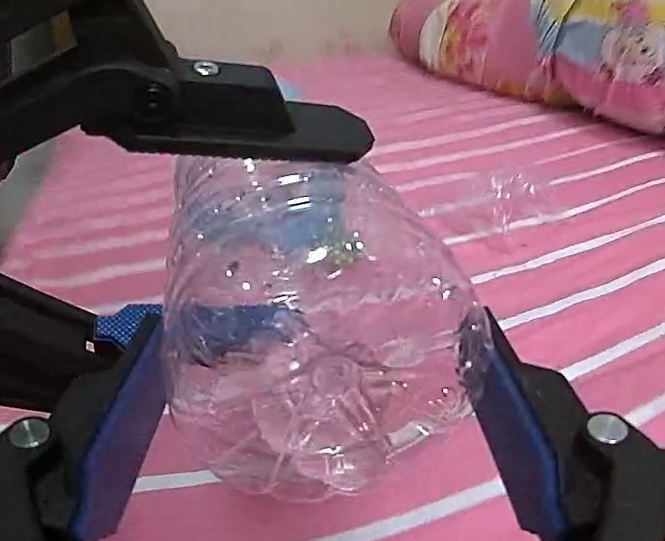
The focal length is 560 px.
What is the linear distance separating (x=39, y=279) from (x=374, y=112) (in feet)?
2.020

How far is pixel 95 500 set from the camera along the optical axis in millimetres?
76

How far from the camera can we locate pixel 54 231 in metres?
0.615

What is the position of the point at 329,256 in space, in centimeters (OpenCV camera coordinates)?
(-0.1, -0.3, 11.3)

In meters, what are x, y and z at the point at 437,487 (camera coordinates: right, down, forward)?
(0.057, 0.120, 0.287)

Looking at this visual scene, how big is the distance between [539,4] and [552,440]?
79.6 cm

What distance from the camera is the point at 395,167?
27.14 inches

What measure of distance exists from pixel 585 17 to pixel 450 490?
0.622 m

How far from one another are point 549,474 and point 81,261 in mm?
551

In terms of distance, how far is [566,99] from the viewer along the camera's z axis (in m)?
0.803

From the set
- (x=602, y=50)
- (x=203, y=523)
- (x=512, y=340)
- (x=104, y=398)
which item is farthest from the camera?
(x=602, y=50)

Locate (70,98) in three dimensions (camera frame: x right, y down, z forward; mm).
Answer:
(-51, -32, 96)

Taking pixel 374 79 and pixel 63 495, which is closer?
pixel 63 495

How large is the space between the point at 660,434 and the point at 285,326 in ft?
0.933

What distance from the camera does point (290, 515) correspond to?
0.280 m

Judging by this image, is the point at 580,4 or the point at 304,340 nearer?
the point at 304,340

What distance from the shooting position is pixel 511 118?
81.5 centimetres

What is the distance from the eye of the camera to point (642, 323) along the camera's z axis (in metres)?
0.380

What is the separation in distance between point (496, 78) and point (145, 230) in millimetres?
671

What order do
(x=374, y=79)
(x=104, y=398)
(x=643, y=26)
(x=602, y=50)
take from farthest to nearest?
(x=374, y=79)
(x=602, y=50)
(x=643, y=26)
(x=104, y=398)

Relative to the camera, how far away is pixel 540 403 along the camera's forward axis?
9.4 centimetres

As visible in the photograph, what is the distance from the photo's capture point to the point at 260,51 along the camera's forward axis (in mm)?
1673

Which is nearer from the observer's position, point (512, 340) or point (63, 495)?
point (63, 495)
